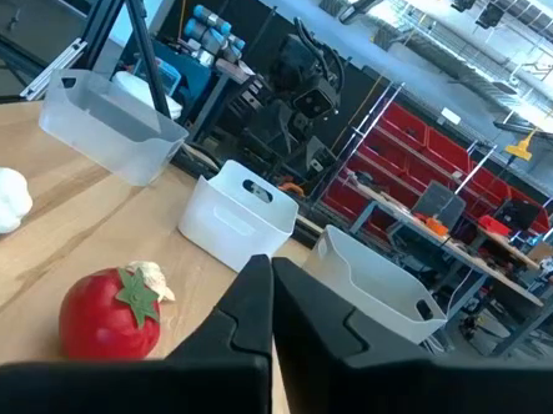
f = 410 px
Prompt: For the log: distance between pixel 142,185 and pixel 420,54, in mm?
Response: Around 4724 mm, point to point.

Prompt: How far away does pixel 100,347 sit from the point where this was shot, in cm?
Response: Roughly 24.2 cm.

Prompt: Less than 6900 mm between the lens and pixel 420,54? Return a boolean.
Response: True

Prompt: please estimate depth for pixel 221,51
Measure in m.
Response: Roughly 2.767 m.

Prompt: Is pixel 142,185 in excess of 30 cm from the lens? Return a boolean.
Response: True

